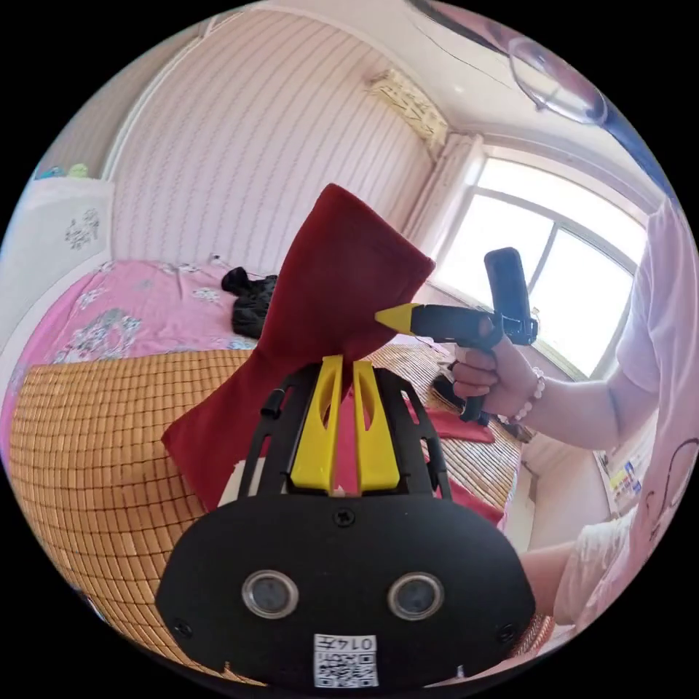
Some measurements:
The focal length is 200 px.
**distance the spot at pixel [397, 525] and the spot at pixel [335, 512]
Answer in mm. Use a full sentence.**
The spot at pixel [335, 512] lies at a distance from the spot at pixel [397, 525] of about 18 mm.

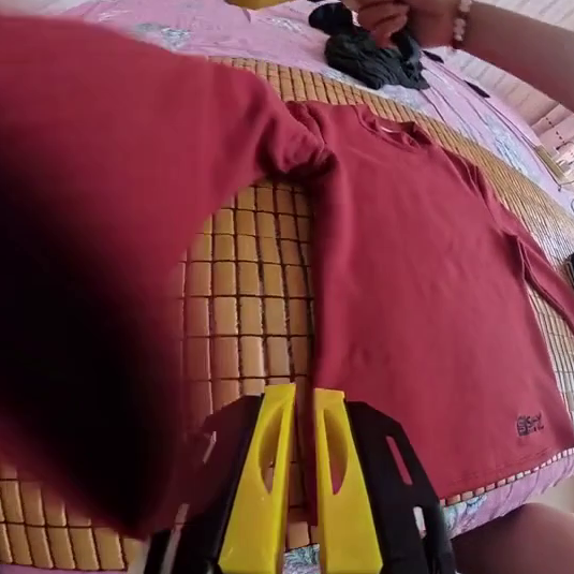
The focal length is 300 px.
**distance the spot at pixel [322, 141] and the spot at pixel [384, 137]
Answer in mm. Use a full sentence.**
The spot at pixel [384, 137] lies at a distance from the spot at pixel [322, 141] of about 195 mm.

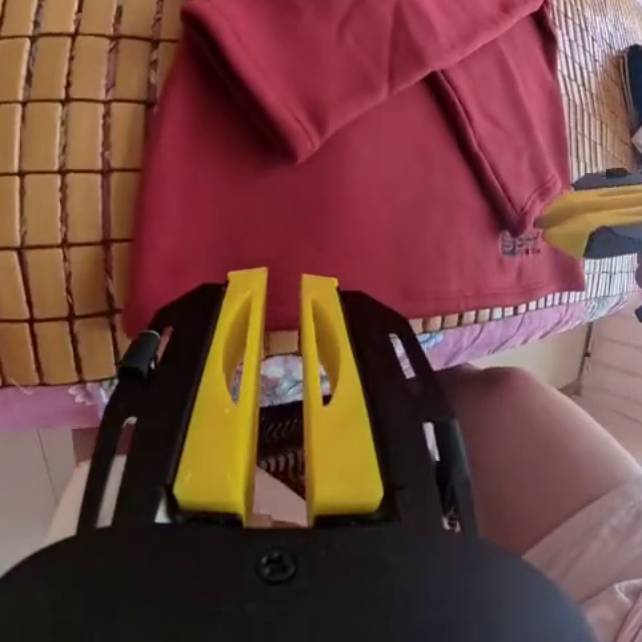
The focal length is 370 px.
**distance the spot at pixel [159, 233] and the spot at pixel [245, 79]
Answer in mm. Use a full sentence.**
The spot at pixel [245, 79] lies at a distance from the spot at pixel [159, 233] of about 96 mm.

